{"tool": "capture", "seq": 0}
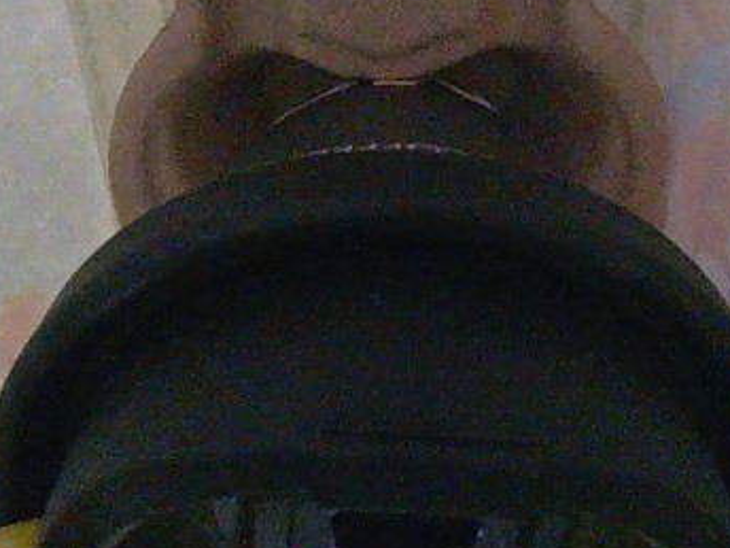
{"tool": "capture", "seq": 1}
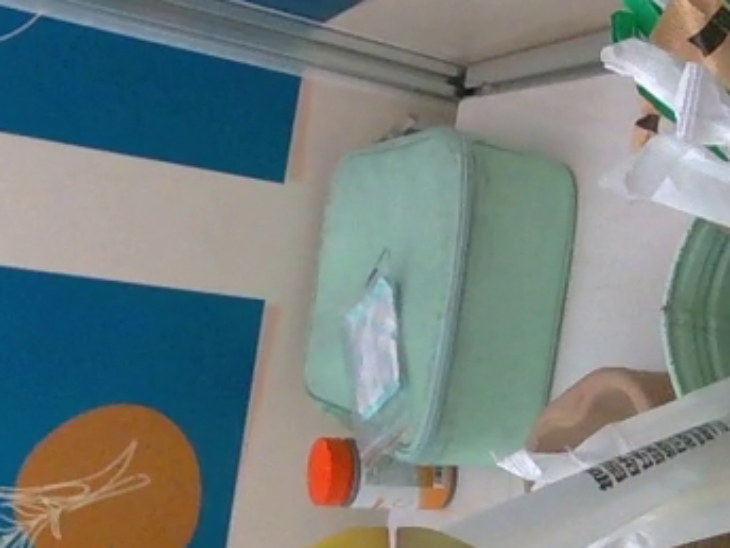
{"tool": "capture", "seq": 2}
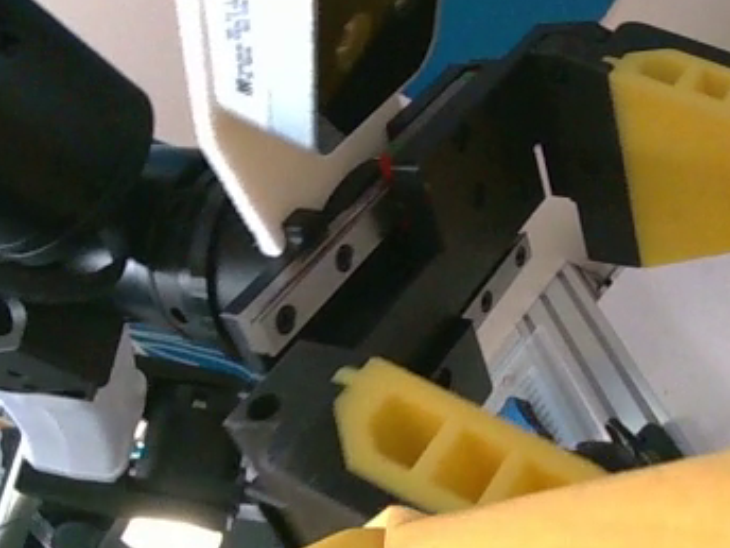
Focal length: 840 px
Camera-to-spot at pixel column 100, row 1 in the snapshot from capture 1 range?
68 cm

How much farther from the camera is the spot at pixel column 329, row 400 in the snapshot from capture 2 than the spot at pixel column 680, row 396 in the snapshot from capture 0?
5 cm

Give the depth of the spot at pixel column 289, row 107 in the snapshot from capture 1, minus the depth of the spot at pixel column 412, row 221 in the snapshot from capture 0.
69 cm

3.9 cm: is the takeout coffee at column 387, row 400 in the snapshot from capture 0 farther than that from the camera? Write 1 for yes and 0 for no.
1

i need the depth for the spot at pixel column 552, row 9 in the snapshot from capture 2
68 cm

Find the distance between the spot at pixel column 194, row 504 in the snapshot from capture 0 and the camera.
7 cm

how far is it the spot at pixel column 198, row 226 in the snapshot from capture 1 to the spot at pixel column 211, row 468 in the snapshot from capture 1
22 cm

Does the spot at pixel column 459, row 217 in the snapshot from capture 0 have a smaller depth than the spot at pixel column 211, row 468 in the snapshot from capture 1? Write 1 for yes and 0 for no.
1

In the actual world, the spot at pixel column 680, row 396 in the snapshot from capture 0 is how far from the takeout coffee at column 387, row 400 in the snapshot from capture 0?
3 cm

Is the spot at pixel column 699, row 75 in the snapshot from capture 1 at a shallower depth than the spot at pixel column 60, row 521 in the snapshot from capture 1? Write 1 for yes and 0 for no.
1

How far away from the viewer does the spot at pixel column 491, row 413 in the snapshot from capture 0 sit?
7 cm

